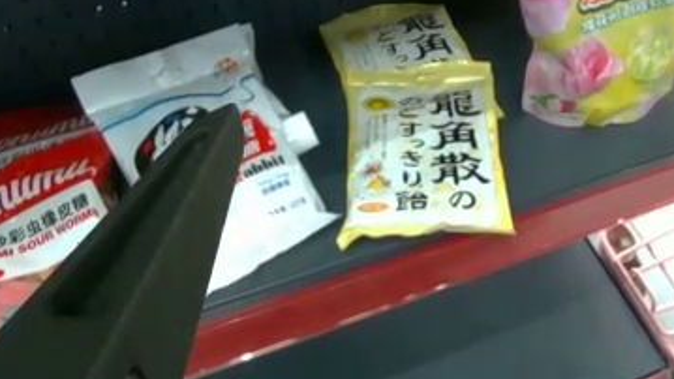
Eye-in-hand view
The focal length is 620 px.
[request] Estimate the camera's range to the spot at (14, 68). Roughly is fine. Answer in a sentence.
[reply] The camera is 59 cm from the spot at (14, 68).
[request] Estimate the camera's range to the spot at (91, 319). Roughly is fine. Answer in a sentence.
[reply] The camera is 9 cm from the spot at (91, 319).
[request] Estimate the camera's range to the spot at (10, 359). Roughly is fine. Answer in a sentence.
[reply] The camera is 8 cm from the spot at (10, 359).
[request] Estimate the camera's range to the spot at (267, 0). Roughly is fine. Answer in a sentence.
[reply] The camera is 61 cm from the spot at (267, 0).
